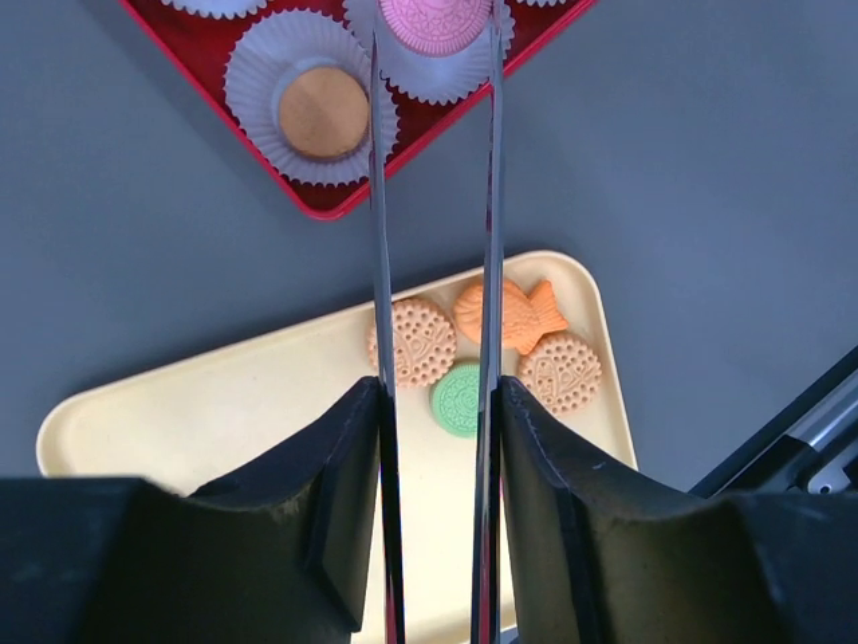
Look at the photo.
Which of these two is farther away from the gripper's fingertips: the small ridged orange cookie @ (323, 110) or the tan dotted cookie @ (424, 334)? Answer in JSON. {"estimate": "small ridged orange cookie"}
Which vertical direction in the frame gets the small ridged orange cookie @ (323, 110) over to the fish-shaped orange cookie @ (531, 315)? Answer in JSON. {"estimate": "down"}
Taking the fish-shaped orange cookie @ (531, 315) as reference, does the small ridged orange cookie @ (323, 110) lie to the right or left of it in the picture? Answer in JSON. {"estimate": "left"}
